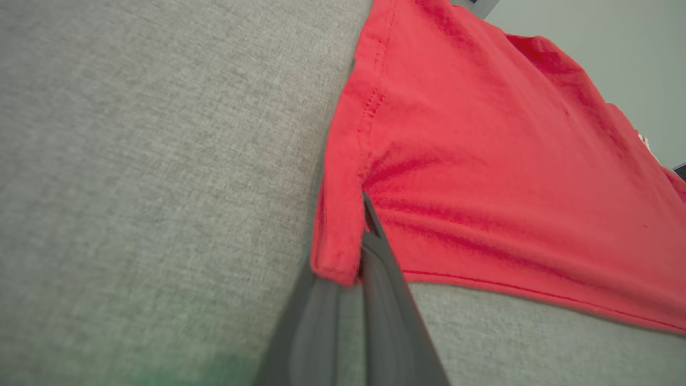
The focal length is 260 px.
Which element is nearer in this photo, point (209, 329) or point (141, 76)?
point (209, 329)

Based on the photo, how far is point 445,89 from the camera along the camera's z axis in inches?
6.20

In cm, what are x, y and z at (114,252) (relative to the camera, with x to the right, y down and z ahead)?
(-6.1, 1.8, 6.8)

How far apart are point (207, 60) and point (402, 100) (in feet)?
0.293

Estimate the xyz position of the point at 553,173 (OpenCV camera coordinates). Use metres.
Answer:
(0.128, -0.007, 0.157)

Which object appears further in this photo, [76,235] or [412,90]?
[412,90]

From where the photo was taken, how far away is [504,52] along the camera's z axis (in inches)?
8.20

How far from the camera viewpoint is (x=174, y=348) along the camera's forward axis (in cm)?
6.5

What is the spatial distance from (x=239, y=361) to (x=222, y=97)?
0.289 ft

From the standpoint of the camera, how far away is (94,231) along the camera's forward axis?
0.223 feet

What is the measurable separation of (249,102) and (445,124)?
0.098m

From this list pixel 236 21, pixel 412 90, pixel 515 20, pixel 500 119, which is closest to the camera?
pixel 236 21

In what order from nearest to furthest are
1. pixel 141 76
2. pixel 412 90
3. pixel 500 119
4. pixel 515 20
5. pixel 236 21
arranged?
pixel 141 76
pixel 236 21
pixel 412 90
pixel 500 119
pixel 515 20

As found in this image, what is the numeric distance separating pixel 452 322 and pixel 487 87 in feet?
0.498

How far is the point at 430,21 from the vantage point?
19.0 centimetres

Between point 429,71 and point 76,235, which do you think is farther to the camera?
point 429,71

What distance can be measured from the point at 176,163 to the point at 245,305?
49mm

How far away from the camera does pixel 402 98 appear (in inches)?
5.21

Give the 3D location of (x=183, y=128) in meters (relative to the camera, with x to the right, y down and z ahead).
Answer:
(-0.054, -0.019, 0.088)

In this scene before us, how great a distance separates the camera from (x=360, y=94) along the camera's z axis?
0.125 metres

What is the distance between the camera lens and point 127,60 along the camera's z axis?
0.091m

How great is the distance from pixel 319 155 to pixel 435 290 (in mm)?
68

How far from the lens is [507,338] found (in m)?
0.099
